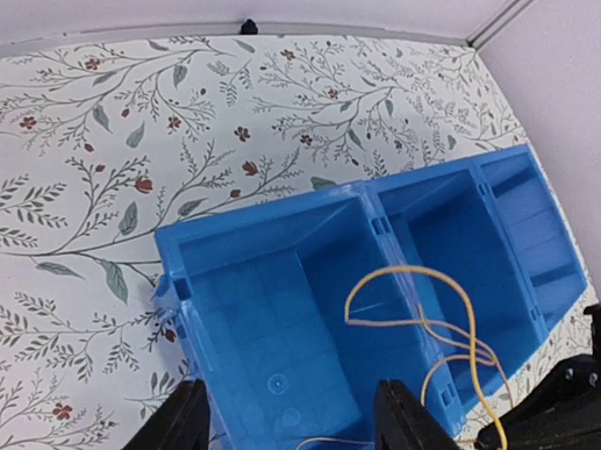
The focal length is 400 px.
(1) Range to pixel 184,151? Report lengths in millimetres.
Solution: It's 357 mm away.
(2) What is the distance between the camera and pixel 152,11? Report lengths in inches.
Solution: Somewhere near 15.1 in.
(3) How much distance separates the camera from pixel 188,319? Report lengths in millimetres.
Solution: Estimated at 201 mm.
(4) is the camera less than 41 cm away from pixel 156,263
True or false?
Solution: true
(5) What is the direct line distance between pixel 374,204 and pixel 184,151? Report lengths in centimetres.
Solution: My estimate is 18.6 cm.
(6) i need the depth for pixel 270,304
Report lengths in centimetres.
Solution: I'd estimate 33.8 cm.
